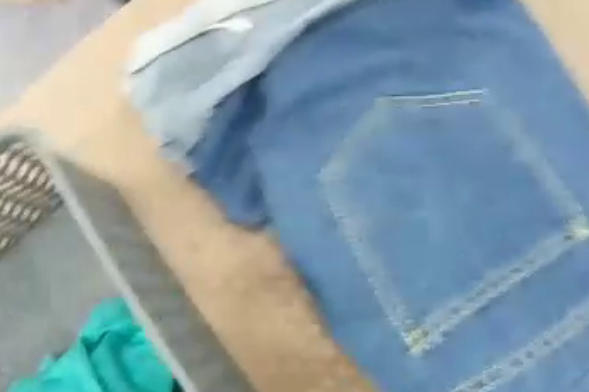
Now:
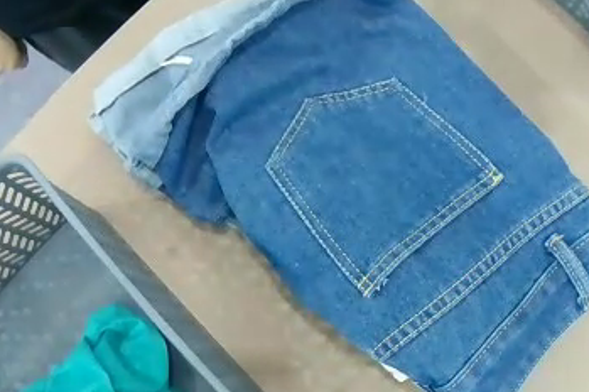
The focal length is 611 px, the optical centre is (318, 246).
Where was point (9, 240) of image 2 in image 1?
[9, 211]
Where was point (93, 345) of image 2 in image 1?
[91, 348]
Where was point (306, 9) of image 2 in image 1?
out of view
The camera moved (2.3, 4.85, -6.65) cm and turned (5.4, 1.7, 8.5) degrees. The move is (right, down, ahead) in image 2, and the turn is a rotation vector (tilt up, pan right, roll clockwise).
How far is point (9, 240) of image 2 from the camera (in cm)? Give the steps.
Same point in image 1: (9, 211)
Lens distortion: too large to triangulate
Depth by eye ~ 44.0 cm
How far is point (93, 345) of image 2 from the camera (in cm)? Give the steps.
Same point in image 1: (91, 348)
Lens distortion: too large to triangulate
Depth by eye ~ 43.2 cm
